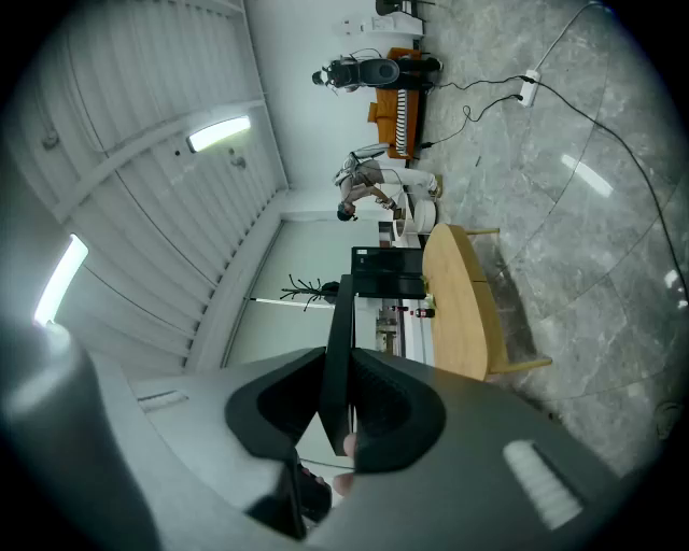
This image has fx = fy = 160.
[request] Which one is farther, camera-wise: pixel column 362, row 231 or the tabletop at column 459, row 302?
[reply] Pixel column 362, row 231.
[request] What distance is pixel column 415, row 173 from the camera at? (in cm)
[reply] Approx. 160.7 cm.
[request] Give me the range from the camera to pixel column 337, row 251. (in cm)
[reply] Approx. 248.6 cm.
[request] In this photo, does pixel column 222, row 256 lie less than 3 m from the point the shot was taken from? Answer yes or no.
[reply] Yes.
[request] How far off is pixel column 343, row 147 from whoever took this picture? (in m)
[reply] Approx. 2.643 m.
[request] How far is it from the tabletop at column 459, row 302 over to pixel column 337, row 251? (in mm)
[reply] Approx. 1967 mm.
